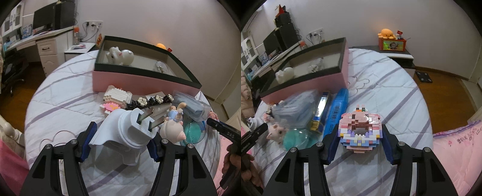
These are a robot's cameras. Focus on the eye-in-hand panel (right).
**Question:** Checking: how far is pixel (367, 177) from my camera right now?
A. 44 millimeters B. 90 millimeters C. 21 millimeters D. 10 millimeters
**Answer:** B. 90 millimeters

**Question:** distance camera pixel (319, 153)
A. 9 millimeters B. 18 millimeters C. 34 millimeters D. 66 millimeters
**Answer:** D. 66 millimeters

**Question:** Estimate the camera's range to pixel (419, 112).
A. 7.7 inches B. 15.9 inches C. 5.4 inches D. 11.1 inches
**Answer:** C. 5.4 inches

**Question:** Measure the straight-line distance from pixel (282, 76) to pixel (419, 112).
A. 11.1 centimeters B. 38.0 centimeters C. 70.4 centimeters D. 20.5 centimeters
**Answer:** B. 38.0 centimeters

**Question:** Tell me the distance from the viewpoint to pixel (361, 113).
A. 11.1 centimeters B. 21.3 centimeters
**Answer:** A. 11.1 centimeters

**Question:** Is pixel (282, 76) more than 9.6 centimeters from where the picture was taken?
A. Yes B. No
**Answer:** A. Yes

